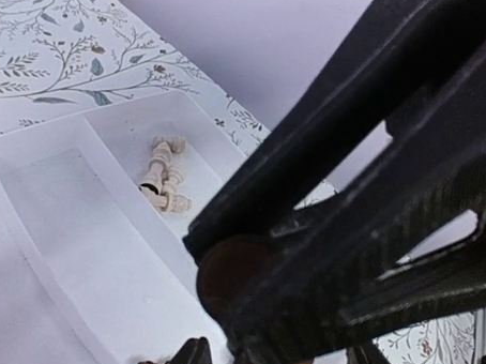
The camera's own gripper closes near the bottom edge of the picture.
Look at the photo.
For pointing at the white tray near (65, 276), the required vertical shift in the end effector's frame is down.
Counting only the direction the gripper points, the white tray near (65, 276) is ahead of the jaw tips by 79 millimeters.
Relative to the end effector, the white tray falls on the left.
